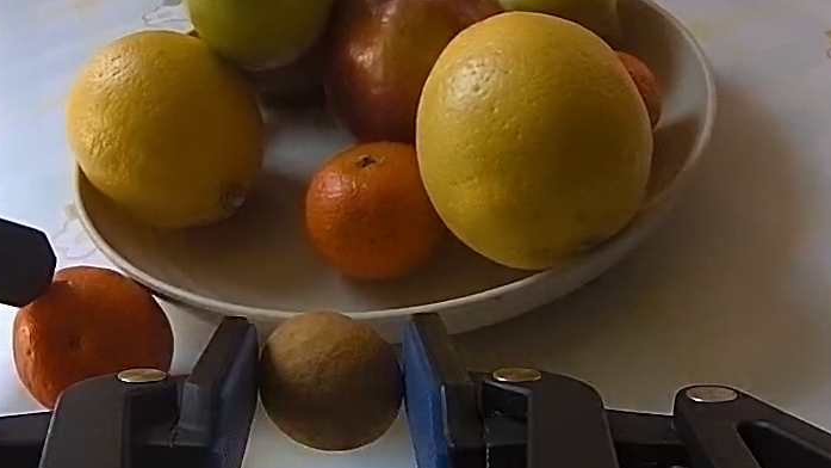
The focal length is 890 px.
In the real world, how wide is the lemon located at (533, 124)? -> Approximately 5.3 centimetres.
For the cream plate and the lemon located at (533, 124), which is farther from the camera? -> The cream plate.
